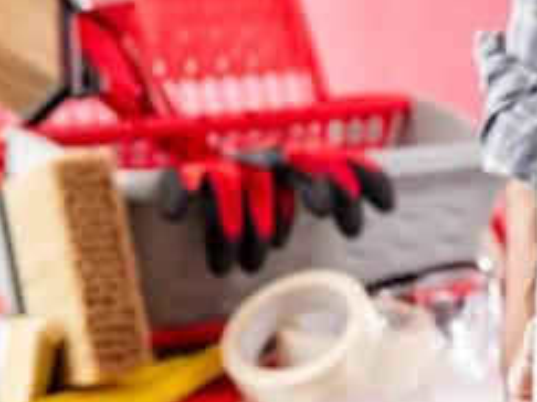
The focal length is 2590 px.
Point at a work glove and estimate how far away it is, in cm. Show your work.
Location: (328, 180)
Edges: (239, 153), (392, 206)
Size in pixels = √((392 - 239)² + (206 - 153)²) = 162 px
True size ≈ 12.0 cm
Distance = focal length × true size / size in pixels = 2590 × 12.0 / 162 = 191.9 cm
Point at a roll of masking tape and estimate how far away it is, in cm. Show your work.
Location: (299, 369)
Edges: (228, 372), (374, 310)
Size in pixels = √((374 - 228)² + (372 - 310)²) = 159 px
True size ≈ 11.2 cm
Distance = focal length × true size / size in pixels = 2590 × 11.2 / 159 = 182.4 cm
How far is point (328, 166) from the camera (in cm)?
192.1
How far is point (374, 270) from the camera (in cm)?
197.0
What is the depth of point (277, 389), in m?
1.785
